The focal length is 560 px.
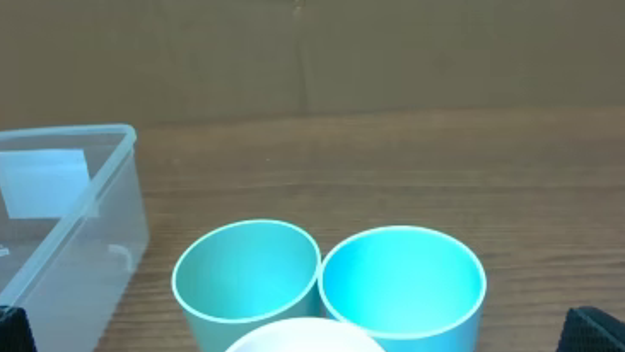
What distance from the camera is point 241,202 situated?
495mm

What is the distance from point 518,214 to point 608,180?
3.60 inches

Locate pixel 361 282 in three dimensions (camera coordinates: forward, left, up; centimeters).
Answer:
(30.1, -2.5, -5.6)

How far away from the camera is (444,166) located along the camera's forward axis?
511mm

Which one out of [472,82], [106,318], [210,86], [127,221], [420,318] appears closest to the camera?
[420,318]

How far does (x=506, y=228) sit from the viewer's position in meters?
0.42

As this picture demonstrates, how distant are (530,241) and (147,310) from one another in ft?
0.90

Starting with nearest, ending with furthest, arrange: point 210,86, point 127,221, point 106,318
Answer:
point 106,318 → point 127,221 → point 210,86

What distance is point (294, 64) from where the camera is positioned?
0.60 m

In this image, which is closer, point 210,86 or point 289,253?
point 289,253

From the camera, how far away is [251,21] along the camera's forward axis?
585 mm

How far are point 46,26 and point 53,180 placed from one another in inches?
10.53

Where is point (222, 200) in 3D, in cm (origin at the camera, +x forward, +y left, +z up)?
(50.1, 8.1, -2.2)

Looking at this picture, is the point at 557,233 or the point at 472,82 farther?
the point at 472,82

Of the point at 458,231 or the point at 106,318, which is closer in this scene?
the point at 106,318

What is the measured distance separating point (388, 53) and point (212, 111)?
21.5cm

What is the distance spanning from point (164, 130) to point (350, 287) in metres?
0.42

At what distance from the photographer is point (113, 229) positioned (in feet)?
1.25

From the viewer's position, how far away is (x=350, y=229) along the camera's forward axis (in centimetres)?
44.3

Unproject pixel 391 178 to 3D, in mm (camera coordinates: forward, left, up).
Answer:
(503, -71, -2)

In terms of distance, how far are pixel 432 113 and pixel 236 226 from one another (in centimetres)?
35.6

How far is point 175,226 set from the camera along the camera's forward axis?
0.47 meters

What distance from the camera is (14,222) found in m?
0.46
